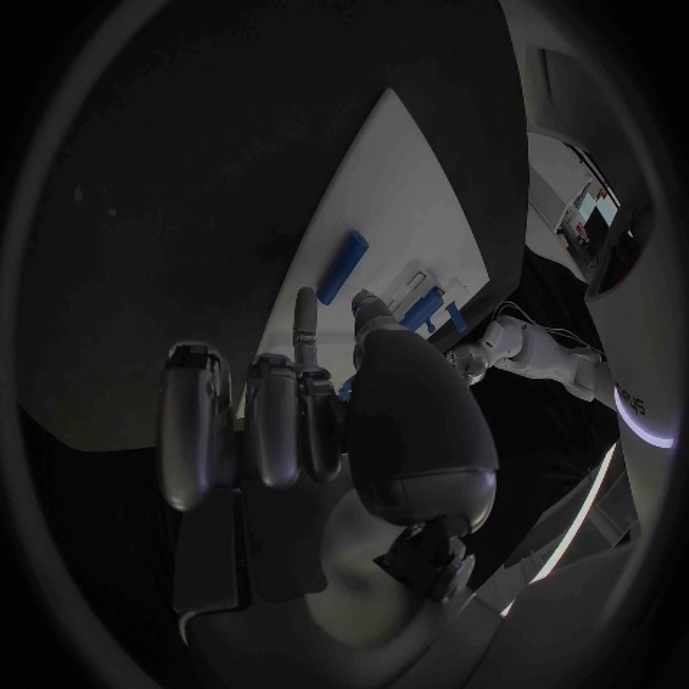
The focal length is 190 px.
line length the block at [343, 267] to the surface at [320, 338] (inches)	3.9
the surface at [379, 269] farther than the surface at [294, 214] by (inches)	2.5
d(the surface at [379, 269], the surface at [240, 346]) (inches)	5.8
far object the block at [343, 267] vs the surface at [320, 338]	surface at [320, 338]
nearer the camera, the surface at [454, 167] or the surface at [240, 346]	surface at [454, 167]
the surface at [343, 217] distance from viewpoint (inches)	4.6
